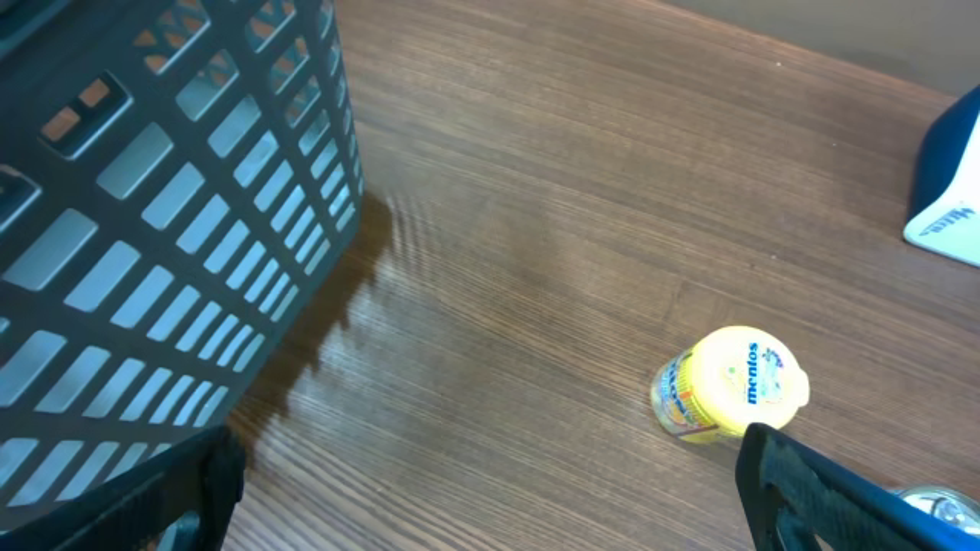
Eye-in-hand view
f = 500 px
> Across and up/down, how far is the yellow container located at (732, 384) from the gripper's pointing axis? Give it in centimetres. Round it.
right: 12, down: 9
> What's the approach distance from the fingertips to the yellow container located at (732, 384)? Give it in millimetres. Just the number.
132
